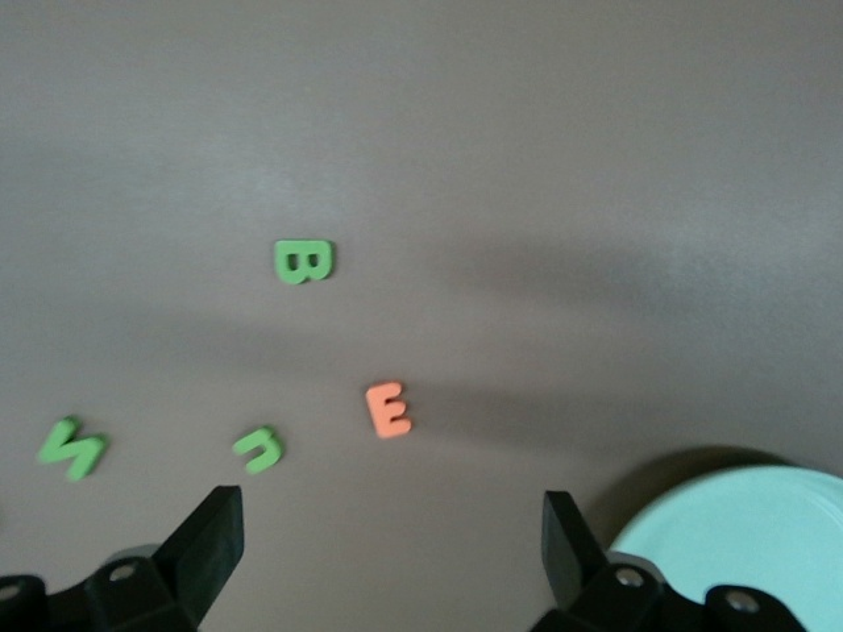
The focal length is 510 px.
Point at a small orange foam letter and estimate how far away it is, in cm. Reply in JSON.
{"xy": [387, 411], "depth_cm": 30.3}
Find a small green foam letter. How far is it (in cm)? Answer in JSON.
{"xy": [303, 260], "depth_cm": 29.2}
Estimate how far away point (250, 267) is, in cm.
29.7
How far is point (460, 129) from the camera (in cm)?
28.1
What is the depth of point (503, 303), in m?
0.30
